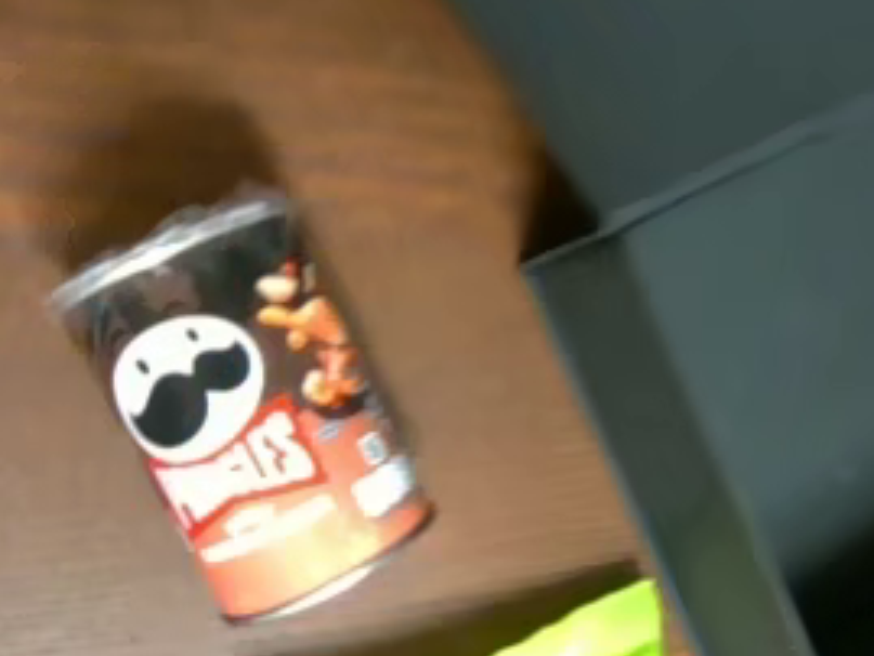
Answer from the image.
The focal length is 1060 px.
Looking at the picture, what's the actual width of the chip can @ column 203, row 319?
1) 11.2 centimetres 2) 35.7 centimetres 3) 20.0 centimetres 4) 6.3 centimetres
4
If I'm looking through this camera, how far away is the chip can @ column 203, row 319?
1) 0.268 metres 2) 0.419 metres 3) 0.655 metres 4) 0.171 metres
1
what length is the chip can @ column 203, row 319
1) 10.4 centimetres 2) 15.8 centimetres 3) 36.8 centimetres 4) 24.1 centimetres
1
